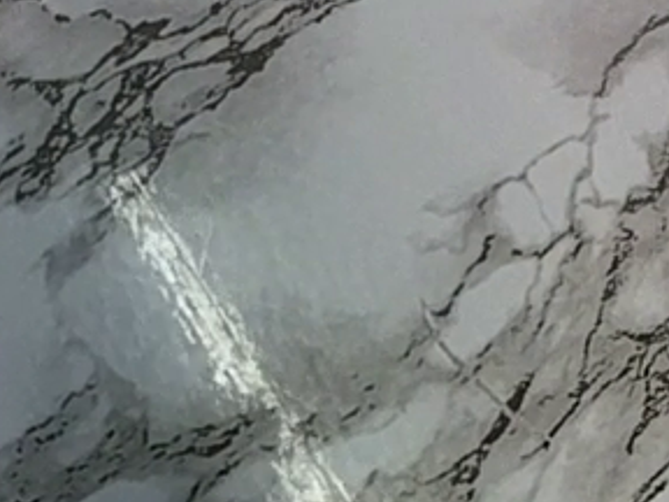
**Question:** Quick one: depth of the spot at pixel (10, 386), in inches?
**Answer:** 4.4in

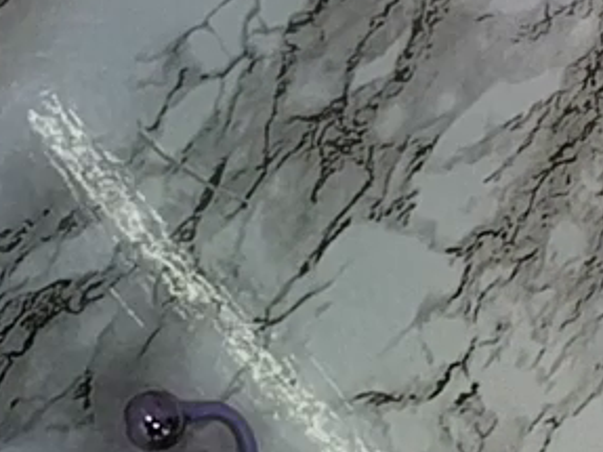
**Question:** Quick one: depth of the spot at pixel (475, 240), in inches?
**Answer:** 6.5in

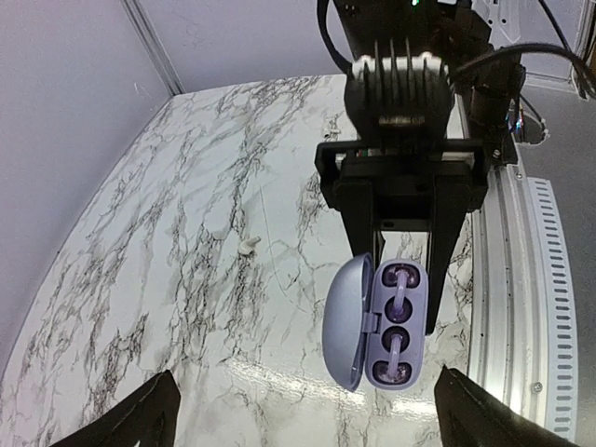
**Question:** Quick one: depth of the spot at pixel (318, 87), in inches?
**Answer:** 23.2in

